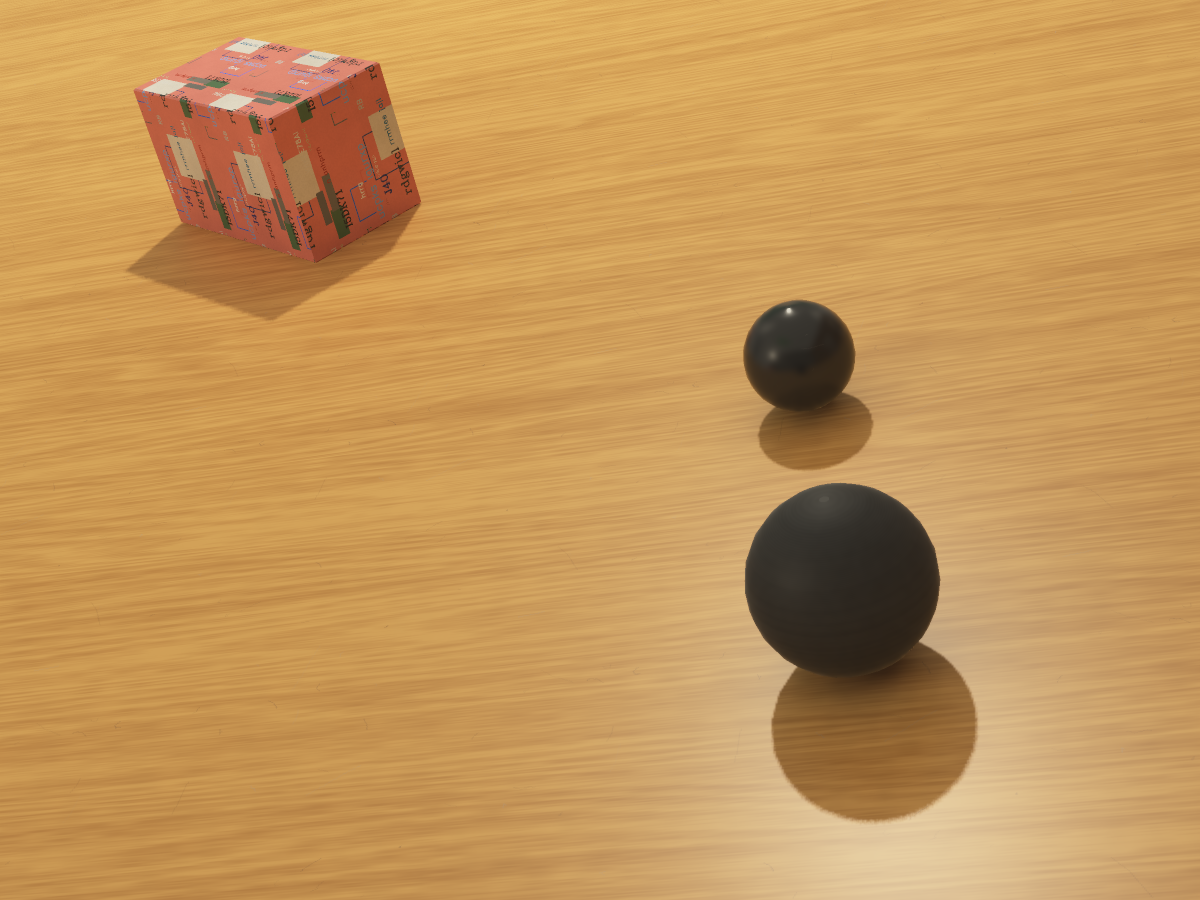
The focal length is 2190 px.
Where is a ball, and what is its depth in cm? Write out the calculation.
Position in the image: (842, 580)
Edge pixels: (745, 580), (939, 580)
Span in pixels = 939 − 745 = 194 px
Physical span ≈ 5.5 cm
Depth = focal length × physical span / span in pixels = 2190 × 5.5 / 194 = 62.1 cm
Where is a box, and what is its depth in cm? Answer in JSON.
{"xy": [280, 146], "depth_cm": 97.6}
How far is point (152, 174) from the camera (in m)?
1.156
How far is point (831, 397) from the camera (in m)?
0.773
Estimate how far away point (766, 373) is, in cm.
76.6
